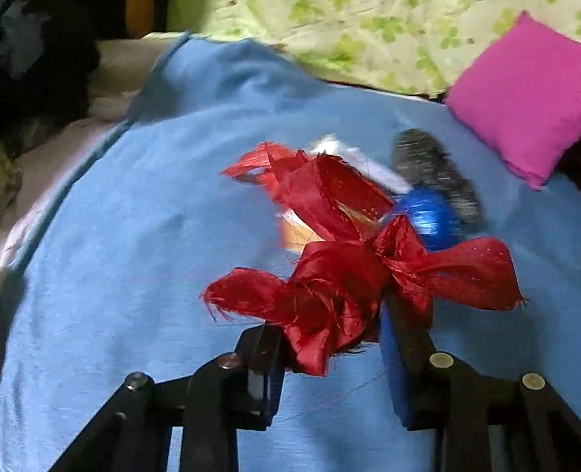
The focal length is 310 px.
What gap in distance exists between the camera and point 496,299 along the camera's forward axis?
0.366 ft

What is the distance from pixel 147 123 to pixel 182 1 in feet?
2.070

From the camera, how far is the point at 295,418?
0.188m

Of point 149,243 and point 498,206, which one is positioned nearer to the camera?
point 149,243

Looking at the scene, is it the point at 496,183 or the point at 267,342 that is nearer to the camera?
the point at 267,342

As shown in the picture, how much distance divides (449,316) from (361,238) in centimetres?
17.5

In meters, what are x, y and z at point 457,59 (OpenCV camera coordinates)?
(0.489, -0.534, 0.739)

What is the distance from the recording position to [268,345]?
90mm

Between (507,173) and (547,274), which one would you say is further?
(507,173)

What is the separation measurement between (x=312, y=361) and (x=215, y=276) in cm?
17.4

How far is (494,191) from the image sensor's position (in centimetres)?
40.1

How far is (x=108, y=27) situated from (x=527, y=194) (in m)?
1.115

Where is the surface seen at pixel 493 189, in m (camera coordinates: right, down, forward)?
(0.308, -0.070, 0.403)

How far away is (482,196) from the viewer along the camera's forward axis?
1.258 feet

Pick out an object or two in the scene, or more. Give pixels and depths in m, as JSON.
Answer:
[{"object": "blue ball", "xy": [428, 214], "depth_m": 0.256}, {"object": "blue bedspread", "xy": [127, 240], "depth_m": 0.276}, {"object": "crumpled red ribbon", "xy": [357, 280], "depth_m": 0.114}]

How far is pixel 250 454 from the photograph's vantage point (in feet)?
0.554

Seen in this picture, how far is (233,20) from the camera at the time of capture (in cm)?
78.6

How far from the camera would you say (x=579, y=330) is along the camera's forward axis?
233 mm
